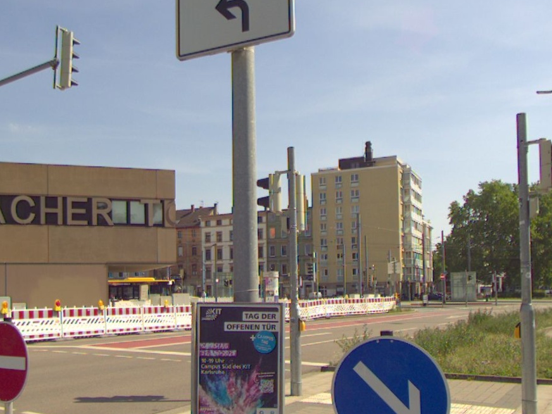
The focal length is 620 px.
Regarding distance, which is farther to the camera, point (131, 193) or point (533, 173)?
point (131, 193)

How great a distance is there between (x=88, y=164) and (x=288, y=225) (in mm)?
23481

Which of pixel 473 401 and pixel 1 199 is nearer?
pixel 473 401

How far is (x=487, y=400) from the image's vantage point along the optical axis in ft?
26.4

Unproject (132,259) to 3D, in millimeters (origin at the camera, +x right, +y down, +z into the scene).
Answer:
(-7344, 2549, 31162)

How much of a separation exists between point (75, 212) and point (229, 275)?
27329 mm

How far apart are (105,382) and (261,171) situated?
3.96m

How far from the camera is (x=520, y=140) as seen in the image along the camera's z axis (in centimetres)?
791

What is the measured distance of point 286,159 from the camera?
363 inches

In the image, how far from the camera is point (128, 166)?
31325 mm

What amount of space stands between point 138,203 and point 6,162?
6.67 metres

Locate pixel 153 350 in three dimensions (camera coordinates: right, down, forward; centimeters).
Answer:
(-286, 319, 1408)

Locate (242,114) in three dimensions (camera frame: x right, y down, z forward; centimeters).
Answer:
(-26, -65, 471)

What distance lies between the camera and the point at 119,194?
1227 inches

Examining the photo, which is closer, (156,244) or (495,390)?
(495,390)

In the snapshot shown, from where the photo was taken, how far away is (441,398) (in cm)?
821

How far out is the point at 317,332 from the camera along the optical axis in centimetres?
2099

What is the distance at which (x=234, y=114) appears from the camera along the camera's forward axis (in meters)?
4.73

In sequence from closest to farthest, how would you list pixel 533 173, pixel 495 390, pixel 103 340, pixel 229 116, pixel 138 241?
pixel 229 116, pixel 533 173, pixel 495 390, pixel 103 340, pixel 138 241

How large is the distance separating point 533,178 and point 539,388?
10.8ft

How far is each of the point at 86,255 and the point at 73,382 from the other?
71.0 ft

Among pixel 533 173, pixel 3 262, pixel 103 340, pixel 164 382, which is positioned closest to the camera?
pixel 533 173

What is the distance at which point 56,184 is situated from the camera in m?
29.7
